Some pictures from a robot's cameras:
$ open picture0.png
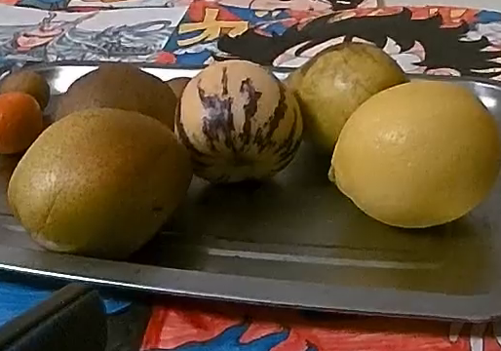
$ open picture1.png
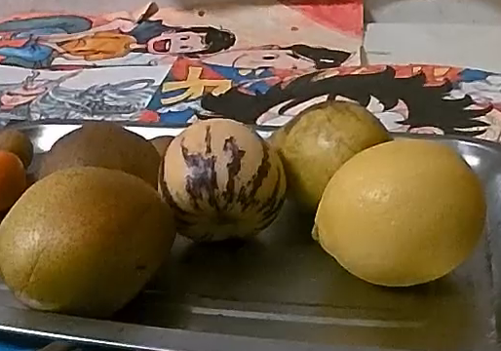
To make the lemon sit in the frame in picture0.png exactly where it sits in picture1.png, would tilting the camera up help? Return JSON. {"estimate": "yes"}
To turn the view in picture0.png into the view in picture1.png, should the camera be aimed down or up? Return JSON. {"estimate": "up"}
